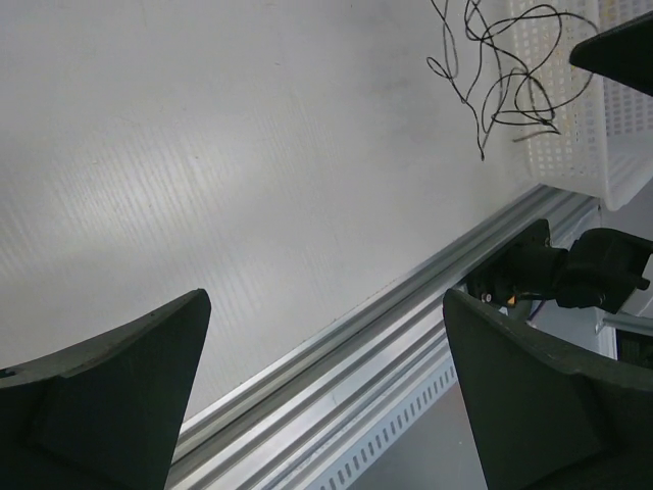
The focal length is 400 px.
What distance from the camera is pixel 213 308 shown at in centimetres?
30.2

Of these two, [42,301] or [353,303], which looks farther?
[353,303]

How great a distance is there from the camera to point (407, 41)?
397 millimetres

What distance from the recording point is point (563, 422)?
0.07 meters

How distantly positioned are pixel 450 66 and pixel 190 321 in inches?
16.67

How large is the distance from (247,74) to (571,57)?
0.24m

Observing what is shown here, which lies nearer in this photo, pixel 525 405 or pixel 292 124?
pixel 525 405

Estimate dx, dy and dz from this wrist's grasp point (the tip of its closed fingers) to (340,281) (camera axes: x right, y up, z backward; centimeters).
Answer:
(1.2, -1.1, -22.4)

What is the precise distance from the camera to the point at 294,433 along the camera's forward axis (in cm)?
35.7

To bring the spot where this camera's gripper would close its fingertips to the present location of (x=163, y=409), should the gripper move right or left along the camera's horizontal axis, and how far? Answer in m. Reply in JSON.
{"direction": "left", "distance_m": 0.044}

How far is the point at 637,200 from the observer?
2.223 ft

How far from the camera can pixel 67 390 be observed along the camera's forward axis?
0.230 feet

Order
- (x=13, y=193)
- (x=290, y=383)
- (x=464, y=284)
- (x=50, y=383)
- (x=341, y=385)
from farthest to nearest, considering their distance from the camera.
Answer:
(x=464, y=284)
(x=341, y=385)
(x=290, y=383)
(x=13, y=193)
(x=50, y=383)

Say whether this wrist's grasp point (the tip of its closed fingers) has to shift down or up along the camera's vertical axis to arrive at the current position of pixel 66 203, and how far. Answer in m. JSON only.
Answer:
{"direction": "up", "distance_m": 0.046}

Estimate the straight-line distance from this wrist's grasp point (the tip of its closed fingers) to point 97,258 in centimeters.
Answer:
17.9

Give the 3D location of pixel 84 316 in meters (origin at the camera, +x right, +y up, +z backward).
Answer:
(-0.155, -0.041, -0.251)

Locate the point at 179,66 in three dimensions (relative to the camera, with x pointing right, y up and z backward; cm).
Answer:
(-10.3, 12.6, -27.1)

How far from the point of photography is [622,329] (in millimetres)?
797

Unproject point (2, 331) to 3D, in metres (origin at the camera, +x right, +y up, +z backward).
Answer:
(-0.187, -0.046, -0.227)

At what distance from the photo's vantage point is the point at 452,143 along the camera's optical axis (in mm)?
453

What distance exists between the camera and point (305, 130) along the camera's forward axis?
1.103ft

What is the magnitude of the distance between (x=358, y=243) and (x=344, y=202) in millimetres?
42

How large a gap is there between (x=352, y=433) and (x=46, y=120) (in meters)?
0.36

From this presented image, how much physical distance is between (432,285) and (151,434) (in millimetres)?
388

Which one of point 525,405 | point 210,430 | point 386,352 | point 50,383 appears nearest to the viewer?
point 50,383

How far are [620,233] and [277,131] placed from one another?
39.7 cm

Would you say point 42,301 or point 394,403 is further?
point 394,403
